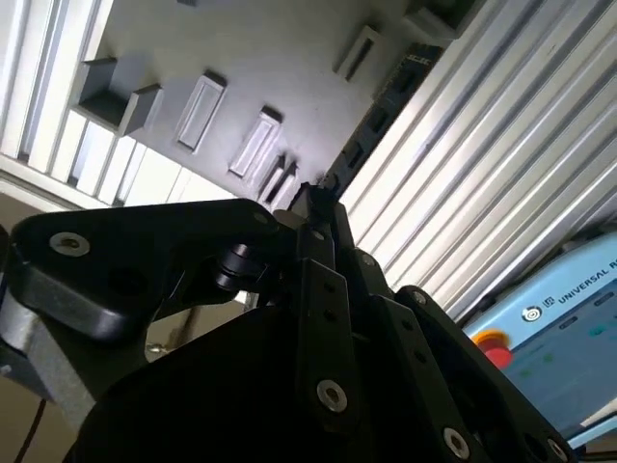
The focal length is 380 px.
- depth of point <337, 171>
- The depth is 6.3 in.
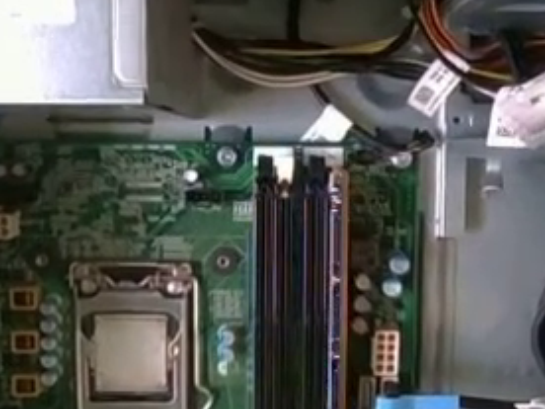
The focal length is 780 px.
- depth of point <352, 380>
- The depth is 12.9 in.
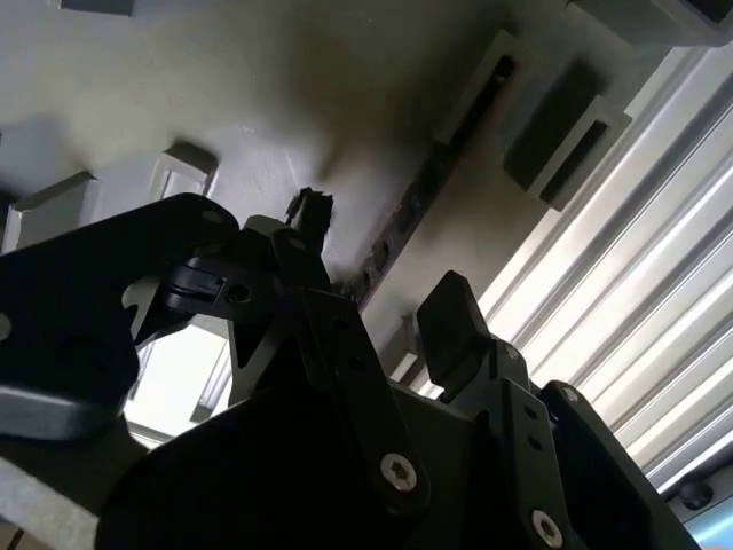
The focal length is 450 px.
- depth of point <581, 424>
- The depth is 4.0 in.
